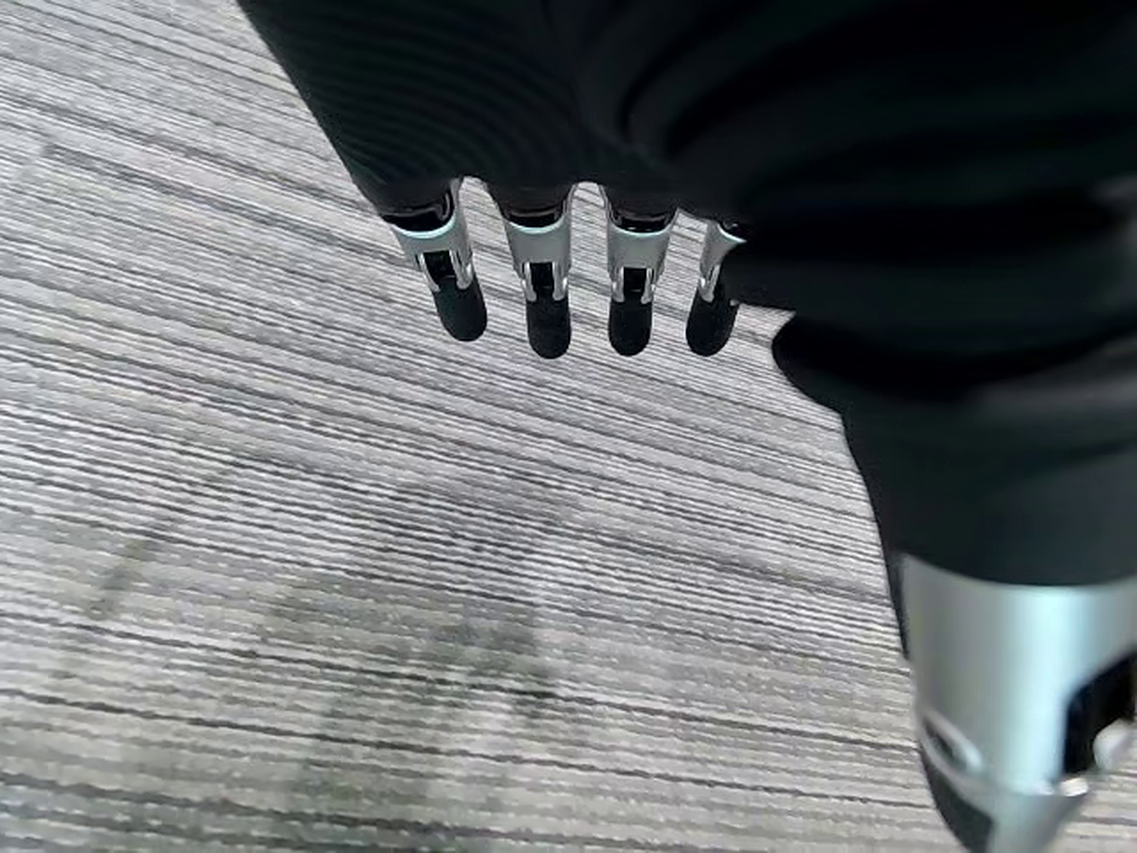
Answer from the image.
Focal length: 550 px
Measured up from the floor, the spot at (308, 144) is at 0 cm.
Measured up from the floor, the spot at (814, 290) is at 25 cm.
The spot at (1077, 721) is 23 cm above the floor.
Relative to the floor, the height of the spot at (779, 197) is 26 cm.
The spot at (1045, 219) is 27 cm above the floor.
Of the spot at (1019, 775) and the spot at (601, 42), the spot at (601, 42) is higher.
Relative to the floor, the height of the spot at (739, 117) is 26 cm.
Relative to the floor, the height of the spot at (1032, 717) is 23 cm.
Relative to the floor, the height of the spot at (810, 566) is 0 cm.
